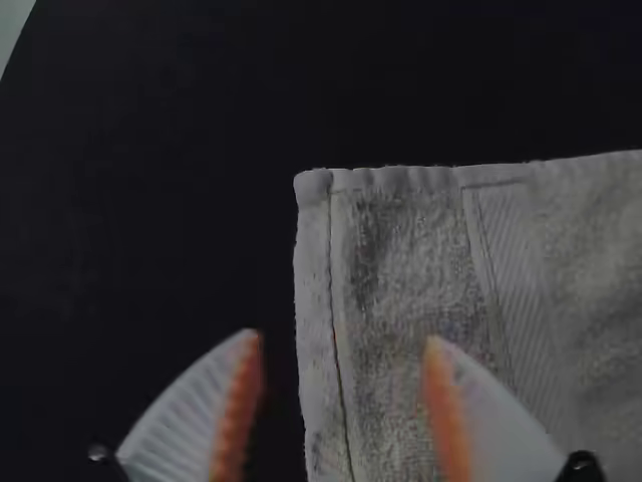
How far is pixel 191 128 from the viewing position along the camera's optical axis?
209mm

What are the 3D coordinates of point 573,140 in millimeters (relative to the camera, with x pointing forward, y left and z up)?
(210, -95, 46)

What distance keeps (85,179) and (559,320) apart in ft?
0.613

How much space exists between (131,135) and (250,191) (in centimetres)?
6.1

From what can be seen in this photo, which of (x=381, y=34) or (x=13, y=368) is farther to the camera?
(x=381, y=34)

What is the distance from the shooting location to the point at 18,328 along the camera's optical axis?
0.564ft

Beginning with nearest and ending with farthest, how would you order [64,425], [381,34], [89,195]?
[64,425], [89,195], [381,34]

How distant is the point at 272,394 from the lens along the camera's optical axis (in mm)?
166

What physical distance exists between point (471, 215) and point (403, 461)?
8.9 centimetres

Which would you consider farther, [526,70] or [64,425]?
[526,70]

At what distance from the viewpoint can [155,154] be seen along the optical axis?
0.203 meters

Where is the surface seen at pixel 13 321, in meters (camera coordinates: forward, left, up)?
(0.173, 0.127, -0.027)

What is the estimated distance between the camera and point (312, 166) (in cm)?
20.1

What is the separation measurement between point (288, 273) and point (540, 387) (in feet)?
0.302

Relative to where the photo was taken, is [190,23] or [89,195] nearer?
[89,195]

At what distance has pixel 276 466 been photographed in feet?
0.513

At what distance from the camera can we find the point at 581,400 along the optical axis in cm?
16.4

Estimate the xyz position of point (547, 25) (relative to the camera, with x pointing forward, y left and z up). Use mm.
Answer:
(241, -102, 114)

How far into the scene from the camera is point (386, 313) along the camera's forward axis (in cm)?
17.7

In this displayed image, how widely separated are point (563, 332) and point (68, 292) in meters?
0.176

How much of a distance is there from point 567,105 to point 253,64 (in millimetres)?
138

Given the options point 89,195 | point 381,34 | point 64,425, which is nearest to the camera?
point 64,425

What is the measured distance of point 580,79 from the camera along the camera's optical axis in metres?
0.226
